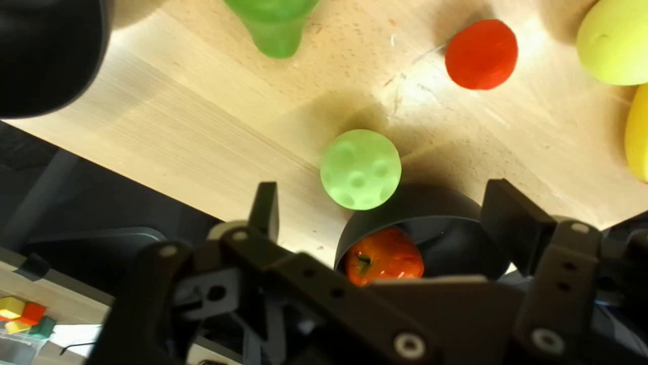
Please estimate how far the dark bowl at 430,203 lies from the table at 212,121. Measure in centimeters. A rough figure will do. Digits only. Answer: 19
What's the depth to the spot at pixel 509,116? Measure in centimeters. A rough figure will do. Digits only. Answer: 31
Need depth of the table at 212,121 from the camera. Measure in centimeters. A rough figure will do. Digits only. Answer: 31
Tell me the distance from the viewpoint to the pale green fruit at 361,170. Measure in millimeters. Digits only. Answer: 277
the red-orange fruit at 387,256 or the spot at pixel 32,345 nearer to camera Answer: red-orange fruit at 387,256
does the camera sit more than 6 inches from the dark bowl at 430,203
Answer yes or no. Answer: Yes
